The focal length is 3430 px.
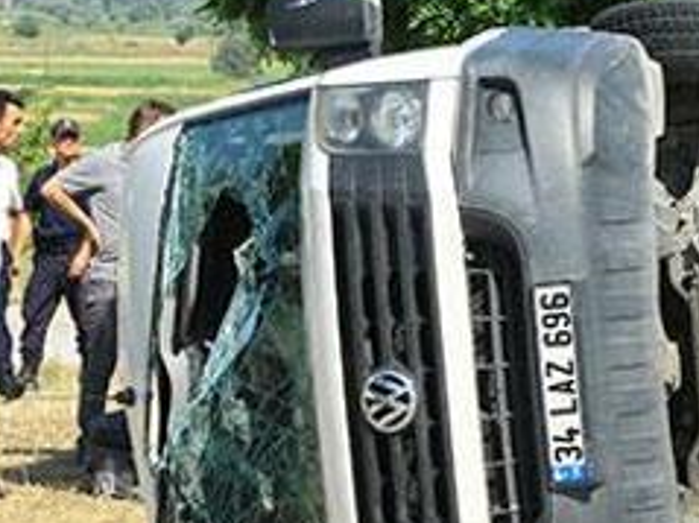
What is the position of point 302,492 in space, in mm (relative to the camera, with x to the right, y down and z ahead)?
(-130, 641, 9531)

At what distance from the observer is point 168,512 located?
1034 centimetres

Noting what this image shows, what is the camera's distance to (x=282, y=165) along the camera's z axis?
973 cm

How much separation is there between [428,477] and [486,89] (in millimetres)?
1050

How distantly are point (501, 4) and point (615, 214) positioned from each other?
7.66m

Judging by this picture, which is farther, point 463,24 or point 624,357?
point 463,24

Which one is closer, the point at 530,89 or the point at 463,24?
the point at 530,89

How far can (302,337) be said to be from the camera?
951 cm

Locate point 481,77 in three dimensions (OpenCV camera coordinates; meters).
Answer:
(0.35, -0.49, 9.15)

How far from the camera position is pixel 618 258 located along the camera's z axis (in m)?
8.99

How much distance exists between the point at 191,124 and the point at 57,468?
28.1 feet

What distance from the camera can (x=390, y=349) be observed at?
9.10m

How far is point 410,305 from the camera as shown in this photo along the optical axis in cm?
906

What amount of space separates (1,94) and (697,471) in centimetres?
748

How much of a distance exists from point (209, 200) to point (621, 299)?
1.68 meters

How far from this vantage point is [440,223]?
9038mm

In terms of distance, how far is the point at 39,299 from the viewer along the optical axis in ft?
61.5

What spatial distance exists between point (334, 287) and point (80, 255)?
869 centimetres

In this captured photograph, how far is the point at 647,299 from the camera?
9002 mm

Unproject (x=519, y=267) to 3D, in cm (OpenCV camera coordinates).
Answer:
(45, 2, 902)
